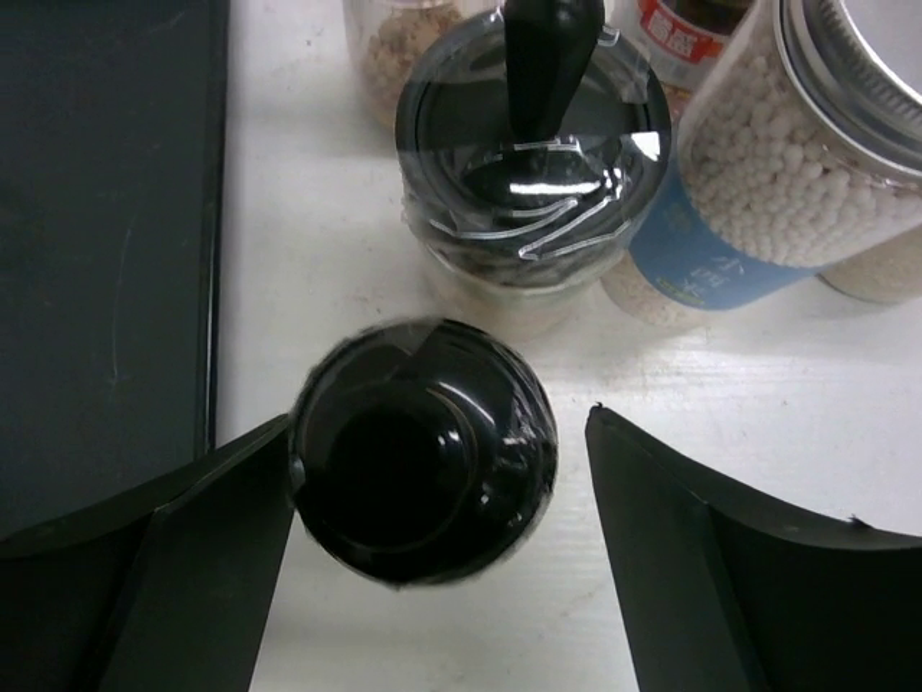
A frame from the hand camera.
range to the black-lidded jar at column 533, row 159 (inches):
4.8
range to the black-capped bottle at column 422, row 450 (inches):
3.9
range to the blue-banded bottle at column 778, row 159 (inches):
4.2
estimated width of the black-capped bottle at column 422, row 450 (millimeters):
55
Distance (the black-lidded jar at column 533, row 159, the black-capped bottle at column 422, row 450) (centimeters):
6.6
